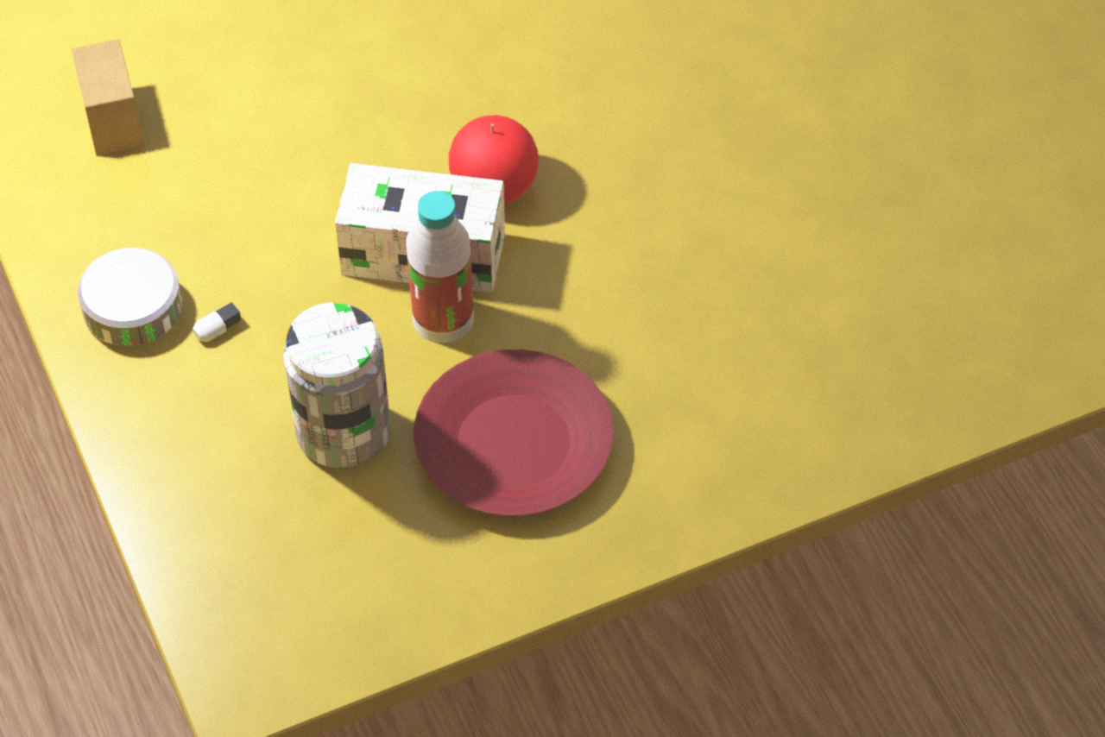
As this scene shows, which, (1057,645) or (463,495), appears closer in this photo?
(463,495)

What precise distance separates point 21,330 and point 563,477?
114.5cm

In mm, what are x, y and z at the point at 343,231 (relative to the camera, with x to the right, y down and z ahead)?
(-177, -116, 2141)

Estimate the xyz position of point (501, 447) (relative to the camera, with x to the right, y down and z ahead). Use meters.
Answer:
(-0.042, 0.065, 2.083)

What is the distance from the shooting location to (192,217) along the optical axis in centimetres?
223.0

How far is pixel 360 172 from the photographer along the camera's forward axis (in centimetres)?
216.4

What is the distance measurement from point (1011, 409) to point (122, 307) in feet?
2.456

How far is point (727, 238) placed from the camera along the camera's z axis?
2.214m

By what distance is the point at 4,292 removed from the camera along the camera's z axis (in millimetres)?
3034

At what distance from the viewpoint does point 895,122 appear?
2.291 metres

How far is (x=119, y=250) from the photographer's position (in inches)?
85.19

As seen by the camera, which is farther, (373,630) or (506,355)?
(506,355)

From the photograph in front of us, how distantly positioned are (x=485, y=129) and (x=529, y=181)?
60 millimetres

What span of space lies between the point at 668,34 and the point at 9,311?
1.034 metres

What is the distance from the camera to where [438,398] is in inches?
82.56

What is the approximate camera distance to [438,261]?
6.759 ft

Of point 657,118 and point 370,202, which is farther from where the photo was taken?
point 657,118
